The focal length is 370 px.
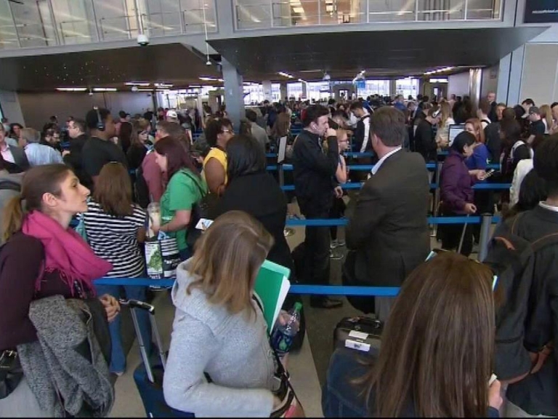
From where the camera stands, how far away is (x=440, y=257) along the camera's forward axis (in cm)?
95

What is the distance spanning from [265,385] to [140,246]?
1.79 m

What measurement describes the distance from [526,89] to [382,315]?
1142cm

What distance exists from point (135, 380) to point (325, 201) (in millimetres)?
2445

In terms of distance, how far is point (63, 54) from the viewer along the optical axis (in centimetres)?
1137

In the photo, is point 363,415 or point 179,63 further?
point 179,63

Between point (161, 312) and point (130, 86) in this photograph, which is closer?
point (161, 312)

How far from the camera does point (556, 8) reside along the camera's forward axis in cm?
863

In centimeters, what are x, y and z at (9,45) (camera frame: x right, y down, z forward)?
(-809, -496, 1197)

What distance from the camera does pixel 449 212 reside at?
3.88 meters

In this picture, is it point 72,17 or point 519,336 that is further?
point 72,17

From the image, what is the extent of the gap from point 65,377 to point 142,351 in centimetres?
42

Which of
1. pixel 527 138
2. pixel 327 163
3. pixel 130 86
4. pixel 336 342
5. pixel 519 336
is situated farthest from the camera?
pixel 130 86

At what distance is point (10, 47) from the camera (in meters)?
11.9

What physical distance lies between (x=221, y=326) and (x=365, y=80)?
2585 centimetres

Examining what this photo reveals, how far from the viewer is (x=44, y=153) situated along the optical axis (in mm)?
4188

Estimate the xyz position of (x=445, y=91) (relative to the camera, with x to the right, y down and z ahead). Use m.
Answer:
(9.64, -6.82, 20.36)

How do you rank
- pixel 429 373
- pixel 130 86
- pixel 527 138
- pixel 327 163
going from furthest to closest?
1. pixel 130 86
2. pixel 527 138
3. pixel 327 163
4. pixel 429 373

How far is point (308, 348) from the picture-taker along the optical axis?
2.91m

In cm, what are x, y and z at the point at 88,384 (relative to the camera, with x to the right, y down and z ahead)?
(-68, 63, 140)

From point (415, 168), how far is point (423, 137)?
4.65 metres

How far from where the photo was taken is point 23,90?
17.4 metres

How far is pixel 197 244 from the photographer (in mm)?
1397
